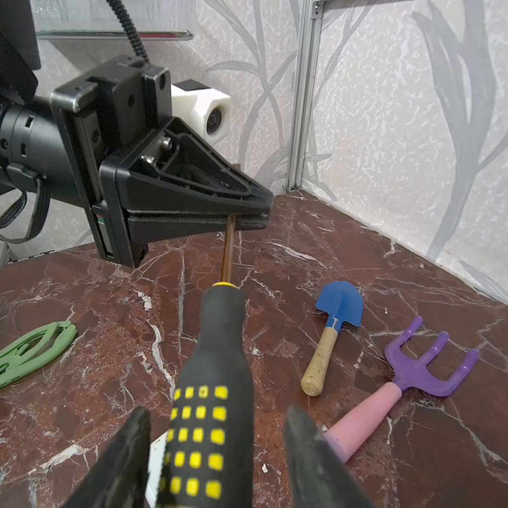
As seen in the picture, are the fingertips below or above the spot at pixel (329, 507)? above
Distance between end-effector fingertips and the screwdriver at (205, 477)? 25 millimeters
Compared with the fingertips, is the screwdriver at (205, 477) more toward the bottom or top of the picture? bottom
